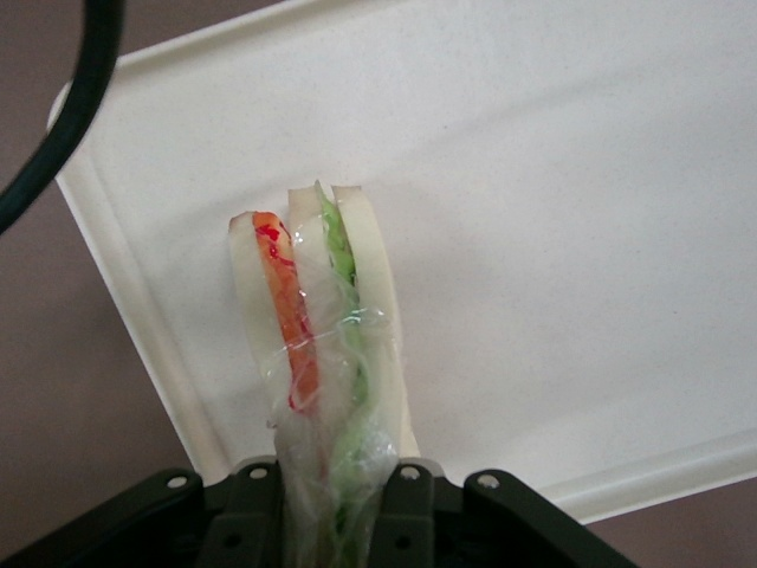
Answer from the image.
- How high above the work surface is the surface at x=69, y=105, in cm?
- About 0.0 centimeters.
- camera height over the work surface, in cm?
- About 20.4 centimeters.
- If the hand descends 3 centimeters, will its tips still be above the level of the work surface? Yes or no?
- Yes.
